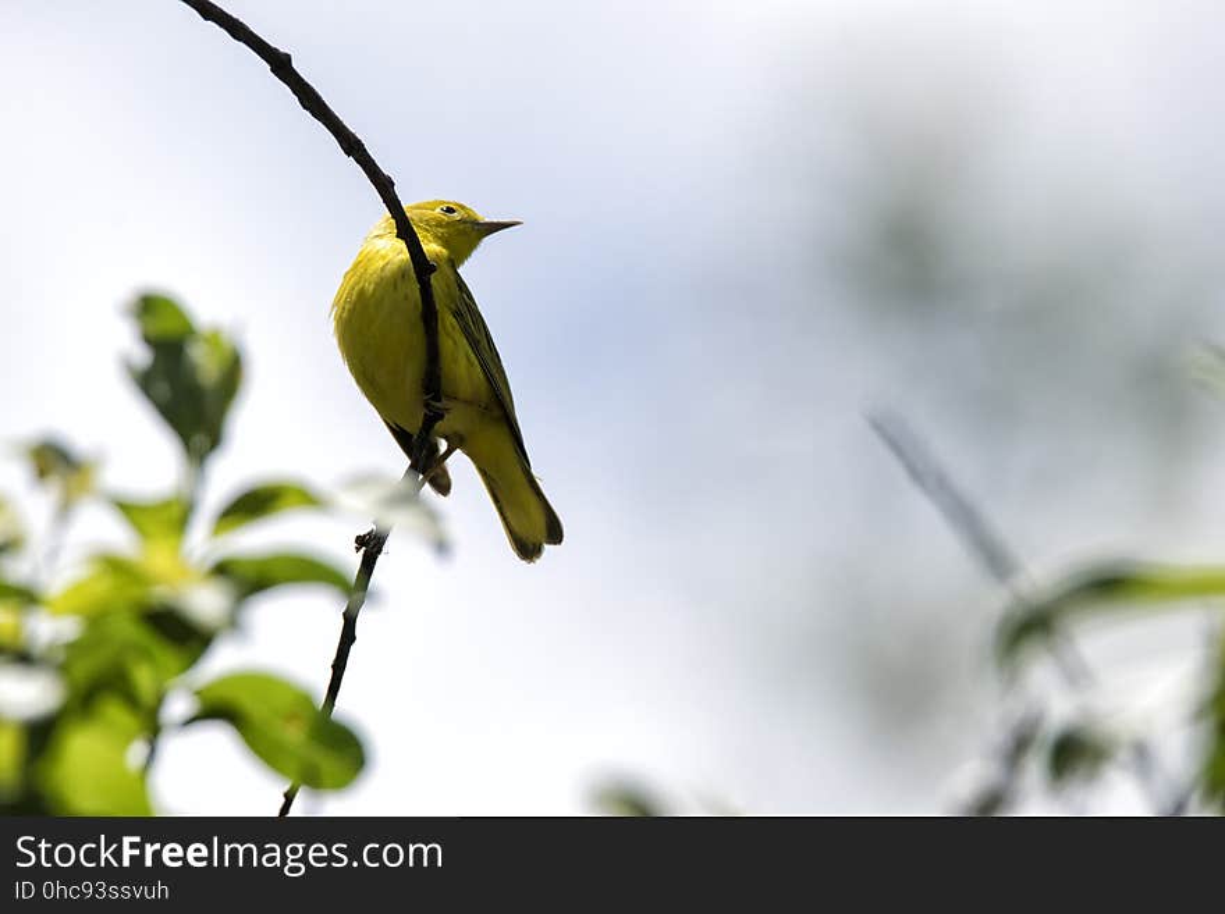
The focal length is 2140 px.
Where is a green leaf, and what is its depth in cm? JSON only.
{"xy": [284, 729], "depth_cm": 61.9}
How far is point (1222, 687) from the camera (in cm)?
59.0
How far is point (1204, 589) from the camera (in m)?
0.590
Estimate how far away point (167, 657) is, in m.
0.610
